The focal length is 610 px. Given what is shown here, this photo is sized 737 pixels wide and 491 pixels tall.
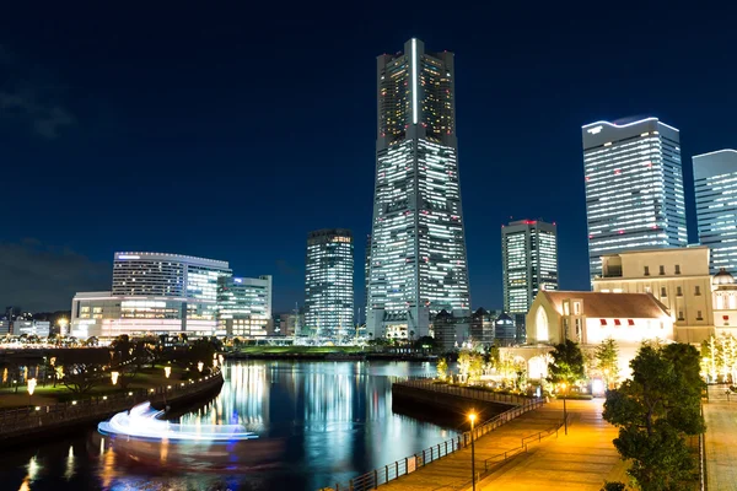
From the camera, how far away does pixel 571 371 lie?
2808 inches

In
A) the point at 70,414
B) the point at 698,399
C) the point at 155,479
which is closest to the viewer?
the point at 698,399

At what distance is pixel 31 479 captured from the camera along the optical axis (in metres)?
44.1

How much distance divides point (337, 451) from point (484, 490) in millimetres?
30691

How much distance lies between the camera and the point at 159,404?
260 feet

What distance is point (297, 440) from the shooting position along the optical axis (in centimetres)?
6362

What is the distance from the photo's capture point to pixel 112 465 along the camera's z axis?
47875 mm

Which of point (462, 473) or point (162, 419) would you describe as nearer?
point (462, 473)

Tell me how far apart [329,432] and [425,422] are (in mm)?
12978

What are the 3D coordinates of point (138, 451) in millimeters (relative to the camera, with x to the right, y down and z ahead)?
(-20106, 17961, 52875)

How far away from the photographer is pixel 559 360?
240 ft

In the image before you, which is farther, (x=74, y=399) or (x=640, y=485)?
(x=74, y=399)

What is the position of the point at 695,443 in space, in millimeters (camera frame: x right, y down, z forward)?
(20943, 12691, 38750)

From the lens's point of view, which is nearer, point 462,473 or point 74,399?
point 462,473

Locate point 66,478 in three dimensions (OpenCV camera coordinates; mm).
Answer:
(-22186, 17125, 44562)

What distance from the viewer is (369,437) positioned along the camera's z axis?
2589 inches

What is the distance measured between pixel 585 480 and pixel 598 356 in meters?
51.7

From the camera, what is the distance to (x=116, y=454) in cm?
5153

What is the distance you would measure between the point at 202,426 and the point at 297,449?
12.3m

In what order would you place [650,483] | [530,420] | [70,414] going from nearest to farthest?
[650,483]
[530,420]
[70,414]

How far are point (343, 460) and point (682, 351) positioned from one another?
3345 cm

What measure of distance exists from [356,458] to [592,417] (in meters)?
21.0

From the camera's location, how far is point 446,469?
35.6 m
